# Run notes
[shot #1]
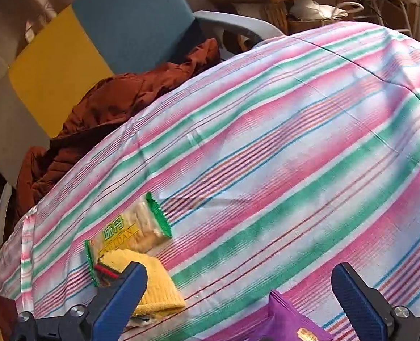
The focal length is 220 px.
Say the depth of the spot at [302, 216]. 168 mm.
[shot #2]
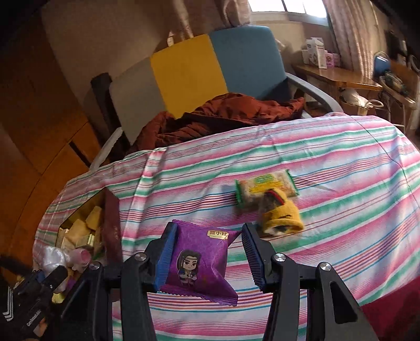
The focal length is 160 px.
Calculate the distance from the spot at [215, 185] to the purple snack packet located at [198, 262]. 244 mm.
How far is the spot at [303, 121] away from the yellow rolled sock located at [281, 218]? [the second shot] 334 mm.
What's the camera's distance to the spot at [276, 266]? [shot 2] 68 mm.
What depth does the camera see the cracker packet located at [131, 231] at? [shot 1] 207 mm.
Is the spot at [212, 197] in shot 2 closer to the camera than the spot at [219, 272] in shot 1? No.
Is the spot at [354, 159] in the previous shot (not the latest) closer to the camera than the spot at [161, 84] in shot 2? Yes.
